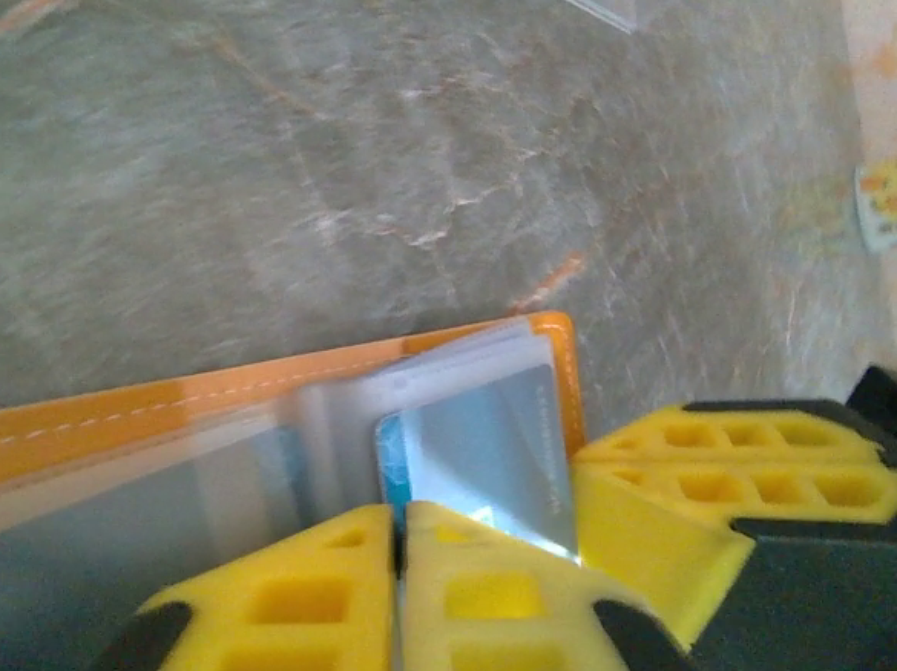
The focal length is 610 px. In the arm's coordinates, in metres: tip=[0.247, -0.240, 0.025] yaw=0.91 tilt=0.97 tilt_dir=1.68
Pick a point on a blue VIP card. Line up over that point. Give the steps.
Blue VIP card: at (476, 458)
Going straight down, the gripper lands at: (341, 524)
Offset right in the image ≈ 0.019 m
Offset up in the image ≈ 0.011 m
Image right, in the arm's axes = (cos(yaw), sin(yaw)) = (cos(0.91), sin(0.91)) = (0.614, 0.790)
Image up, in the arm's axes = (-sin(yaw), cos(yaw)) = (-0.790, 0.614)
Move = offset right × image right + offset up × image up = 0.019 × (0.614, 0.790) + 0.011 × (-0.790, 0.614) = (0.003, 0.022) m
Target = tip + move = (0.247, -0.240) + (0.003, 0.022) = (0.250, -0.218) m
Distance to move = √(0.003² + 0.022²) = 0.022 m
Lined up to begin with (within 0.02 m)? 0.022 ≥ 0.02, so no
